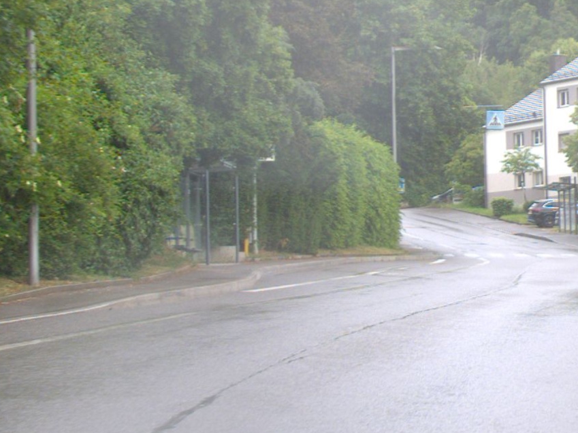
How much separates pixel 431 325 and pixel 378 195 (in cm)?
5342

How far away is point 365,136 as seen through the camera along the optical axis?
77.0 meters

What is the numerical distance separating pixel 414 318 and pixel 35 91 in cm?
739

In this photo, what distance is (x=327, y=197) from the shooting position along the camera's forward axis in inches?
2712

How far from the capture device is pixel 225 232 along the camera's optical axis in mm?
58613

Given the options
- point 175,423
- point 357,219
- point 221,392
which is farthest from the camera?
point 357,219

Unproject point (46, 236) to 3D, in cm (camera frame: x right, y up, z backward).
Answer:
(-332, -27, -3220)

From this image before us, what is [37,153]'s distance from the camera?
32383 millimetres

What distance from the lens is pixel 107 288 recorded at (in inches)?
1259

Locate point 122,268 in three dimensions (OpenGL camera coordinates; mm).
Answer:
(-2538, -782, -35845)

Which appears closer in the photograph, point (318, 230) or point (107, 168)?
point (107, 168)

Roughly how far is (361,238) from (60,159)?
44.6 metres

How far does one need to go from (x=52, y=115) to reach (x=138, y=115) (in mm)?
1654

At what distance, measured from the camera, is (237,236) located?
5887 centimetres

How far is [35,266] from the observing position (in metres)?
32.6

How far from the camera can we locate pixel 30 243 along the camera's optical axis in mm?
32707

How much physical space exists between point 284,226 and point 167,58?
20.9 metres

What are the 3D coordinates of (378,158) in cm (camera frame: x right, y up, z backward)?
(303, 195, -7855)

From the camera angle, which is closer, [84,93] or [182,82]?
[84,93]

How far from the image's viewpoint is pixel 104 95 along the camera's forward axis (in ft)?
120

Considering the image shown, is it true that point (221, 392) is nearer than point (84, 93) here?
Yes

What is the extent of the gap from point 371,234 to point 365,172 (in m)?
2.17

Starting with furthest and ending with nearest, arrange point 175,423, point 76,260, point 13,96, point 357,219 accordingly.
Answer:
point 357,219, point 76,260, point 13,96, point 175,423
